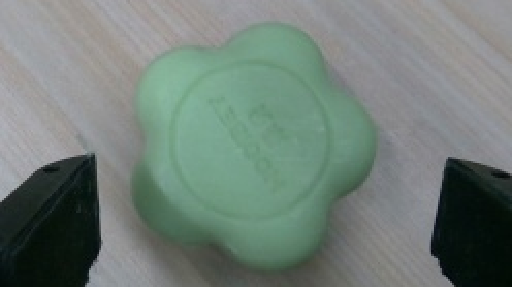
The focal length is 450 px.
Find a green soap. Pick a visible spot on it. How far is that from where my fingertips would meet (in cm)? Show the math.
Where the fingertips would meet: at (257, 172), depth ≈ 11.2 cm
Green soap: at (261, 135), depth ≈ 11.0 cm
Ahead = object depth − fingertip depth = 11.0 − 11.2 = -0.2 cm
Right of the fingertips ≈ 0.1 cm
Down from the fingertips ≈ -0.9 cm
Distance = √(ahead² + right² + down²) = √((-0.2)² + 0.1² + (-0.9)²) = 0.9 cm
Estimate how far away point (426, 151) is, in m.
0.147
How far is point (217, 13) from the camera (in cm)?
14.9
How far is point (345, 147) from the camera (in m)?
0.112
